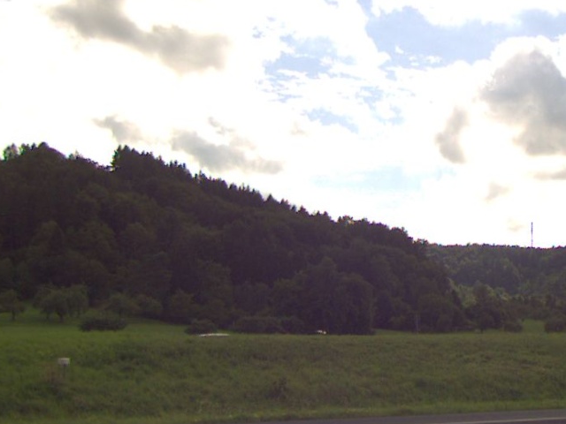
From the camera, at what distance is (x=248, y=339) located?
29.6 m

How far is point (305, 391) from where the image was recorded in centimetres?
2383

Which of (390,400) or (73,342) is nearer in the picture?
(390,400)

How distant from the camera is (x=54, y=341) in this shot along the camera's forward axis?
26359 mm

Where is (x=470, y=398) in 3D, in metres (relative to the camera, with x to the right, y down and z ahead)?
(5.11, 4.88, 23.05)

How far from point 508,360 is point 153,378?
13.2 metres

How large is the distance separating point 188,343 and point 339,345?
5.95 metres

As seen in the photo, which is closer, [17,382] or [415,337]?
[17,382]

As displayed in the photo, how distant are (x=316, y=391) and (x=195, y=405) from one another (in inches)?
149

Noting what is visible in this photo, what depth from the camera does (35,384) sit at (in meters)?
21.5

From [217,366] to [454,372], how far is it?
25.5 feet

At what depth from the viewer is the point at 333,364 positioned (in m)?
27.6

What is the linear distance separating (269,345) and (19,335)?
7854 mm

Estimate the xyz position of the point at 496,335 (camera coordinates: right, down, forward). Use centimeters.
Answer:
(914, 505, 3633)

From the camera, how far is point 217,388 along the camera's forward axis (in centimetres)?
2292

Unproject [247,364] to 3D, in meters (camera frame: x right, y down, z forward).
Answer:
(-1.06, 4.40, 25.92)

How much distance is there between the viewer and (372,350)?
30.7 meters

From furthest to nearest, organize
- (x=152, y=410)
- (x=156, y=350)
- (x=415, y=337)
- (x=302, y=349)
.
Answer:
(x=415, y=337) → (x=302, y=349) → (x=156, y=350) → (x=152, y=410)

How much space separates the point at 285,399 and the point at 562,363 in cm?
1243

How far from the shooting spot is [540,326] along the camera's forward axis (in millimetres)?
42573

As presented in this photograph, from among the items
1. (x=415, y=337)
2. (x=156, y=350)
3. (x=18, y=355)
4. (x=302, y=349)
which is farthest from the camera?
(x=415, y=337)

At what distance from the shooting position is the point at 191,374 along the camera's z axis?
24192 mm

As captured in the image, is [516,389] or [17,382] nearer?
[17,382]
